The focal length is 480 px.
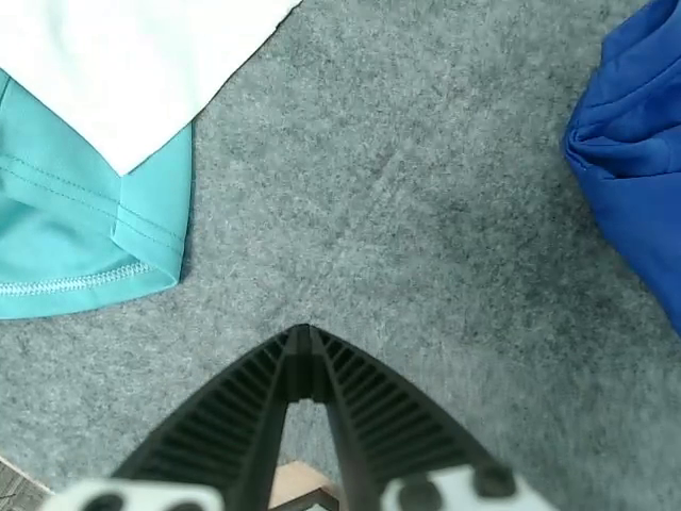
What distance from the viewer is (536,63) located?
0.774 feet

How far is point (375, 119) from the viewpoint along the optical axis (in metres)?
0.237

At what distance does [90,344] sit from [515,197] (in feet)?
0.746

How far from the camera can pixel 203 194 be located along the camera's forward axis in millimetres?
239

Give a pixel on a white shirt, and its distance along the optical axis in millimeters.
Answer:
[128, 63], 218 millimeters

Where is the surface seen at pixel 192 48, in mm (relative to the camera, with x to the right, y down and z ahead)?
(-68, -97, 224)

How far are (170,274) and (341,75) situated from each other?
0.127 m

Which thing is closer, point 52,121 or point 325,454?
point 52,121

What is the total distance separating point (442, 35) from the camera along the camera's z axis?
0.233 m

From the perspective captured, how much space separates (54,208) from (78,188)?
0.014 m

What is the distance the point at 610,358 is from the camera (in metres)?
0.253

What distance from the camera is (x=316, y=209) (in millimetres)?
240

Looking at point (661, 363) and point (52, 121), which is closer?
point (52, 121)

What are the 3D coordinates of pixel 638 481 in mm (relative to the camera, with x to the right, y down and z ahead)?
(163, 122, 260)

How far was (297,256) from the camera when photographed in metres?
0.242

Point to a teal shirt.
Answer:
(63,235)

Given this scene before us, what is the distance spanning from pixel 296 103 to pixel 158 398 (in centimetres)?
16.5

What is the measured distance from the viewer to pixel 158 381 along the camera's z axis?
0.247m
